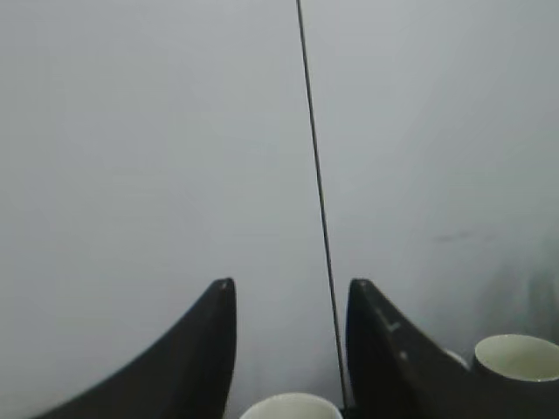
Q1. Pixel (500, 221) is how far from the camera? No need to be exact.
A1. Around 492 mm.

Q2. Work out how far pixel (44, 216) is from the camera's viewpoint. No need to be exact.
A2. Around 413 mm.

Q3. Compute the depth of pixel (283, 309) in camera coordinates. No need to be exact.
A3. Around 464 mm.

Q4. i need the depth for pixel (445, 257)
No need to be exact.
A4. Around 487 mm.

Q5. What's the camera depth reading for pixel (110, 387)? No need to be exact.
A5. Around 69 mm.

Q6. What is the distance between the camera and pixel (174, 167)? No need to be exact.
A6. Around 427 mm.

Q7. Say how far pixel (445, 257) is from pixel (174, 167). No need to be exact.
A7. Around 313 mm.

Q8. How far from the camera would you say pixel (50, 165) is? No need to be exact.
A8. Around 406 mm.

